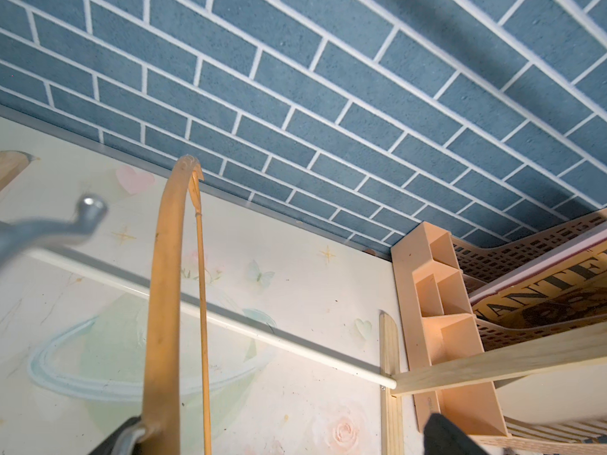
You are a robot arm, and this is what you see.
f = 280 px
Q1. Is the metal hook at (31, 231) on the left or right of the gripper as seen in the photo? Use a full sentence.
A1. The side of the gripper that the metal hook at (31, 231) is on is the left.

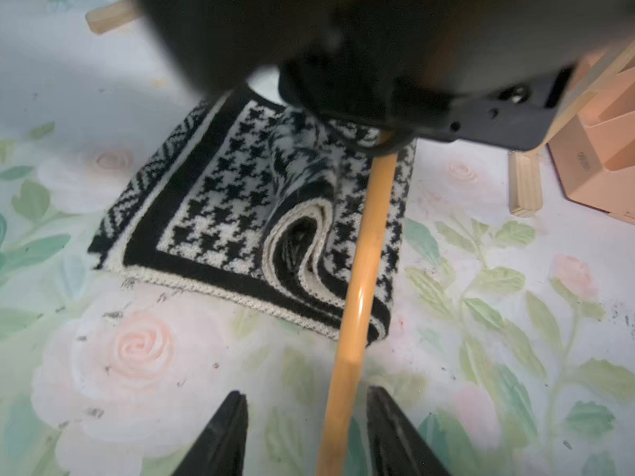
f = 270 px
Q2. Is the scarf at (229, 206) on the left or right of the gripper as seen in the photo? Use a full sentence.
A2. The side of the gripper that the scarf at (229, 206) is on is the left.

